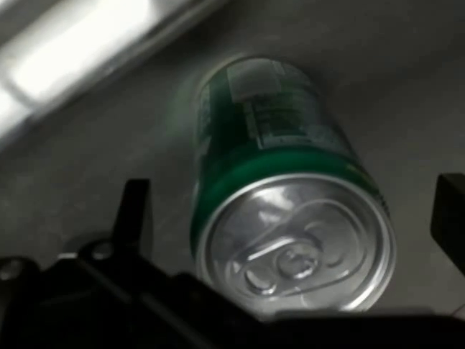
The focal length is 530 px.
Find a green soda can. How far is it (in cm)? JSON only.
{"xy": [292, 234], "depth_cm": 14.1}
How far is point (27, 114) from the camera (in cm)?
10.9
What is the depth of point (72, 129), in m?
0.231
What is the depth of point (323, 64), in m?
0.222
